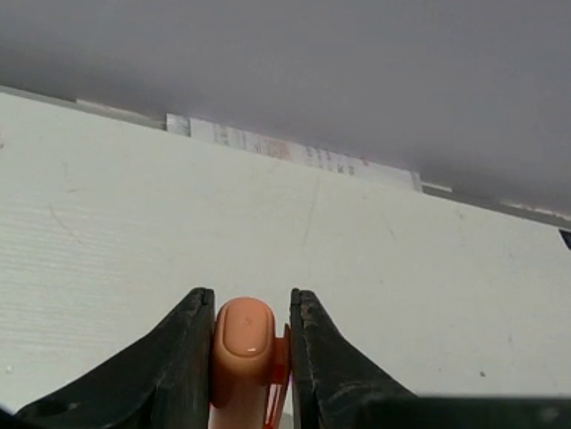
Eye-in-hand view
> Looking at this photo, what's the depth of the surface at (348,213) in m? Round it.
0.58 m.
> How far is the surface at (210,192) from where the picture was taken in m? Round it.
0.50 m.
> Find the depth of the surface at (201,246). Measure in m. Round it.
0.46 m.
